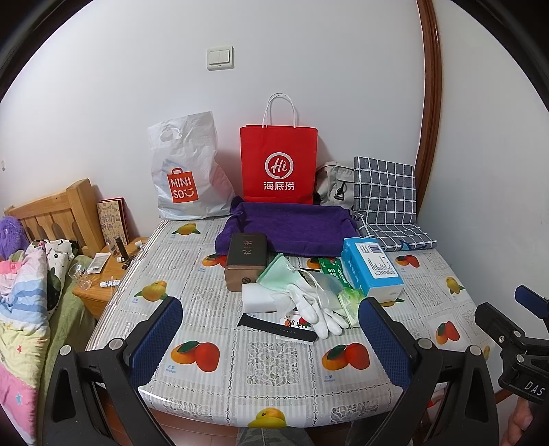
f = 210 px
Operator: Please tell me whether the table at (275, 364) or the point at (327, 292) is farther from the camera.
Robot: point at (327, 292)
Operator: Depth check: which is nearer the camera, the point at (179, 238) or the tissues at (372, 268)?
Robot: tissues at (372, 268)
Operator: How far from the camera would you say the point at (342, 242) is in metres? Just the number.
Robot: 0.502
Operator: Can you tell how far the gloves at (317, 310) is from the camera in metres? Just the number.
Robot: 0.339
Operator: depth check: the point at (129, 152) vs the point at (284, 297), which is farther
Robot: point at (129, 152)
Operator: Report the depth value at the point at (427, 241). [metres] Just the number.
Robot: 0.529
